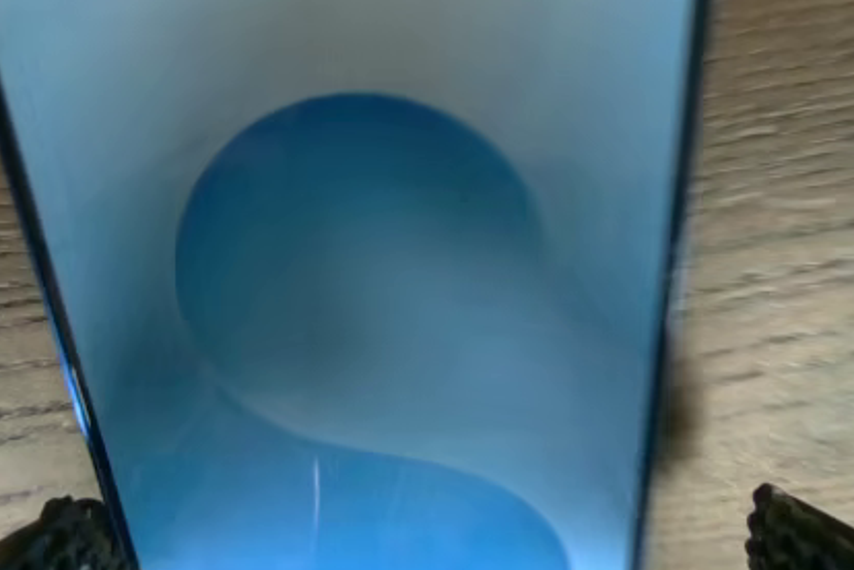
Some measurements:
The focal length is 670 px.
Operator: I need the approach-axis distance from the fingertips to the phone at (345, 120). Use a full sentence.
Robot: In the pointing direction, the distance still to close between the jaws and the phone at (345, 120) is 9 mm.
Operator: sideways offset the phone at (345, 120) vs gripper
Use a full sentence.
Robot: In the left-right direction, the phone at (345, 120) is displaced from the claw by 10 mm left.
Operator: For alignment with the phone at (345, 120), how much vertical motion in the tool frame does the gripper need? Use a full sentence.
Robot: In the tool frame, the up-or-down offset from the tool line to the phone at (345, 120) is 56 mm up.
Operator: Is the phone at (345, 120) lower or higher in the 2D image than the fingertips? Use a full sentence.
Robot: The phone at (345, 120) is higher in the 2D image.
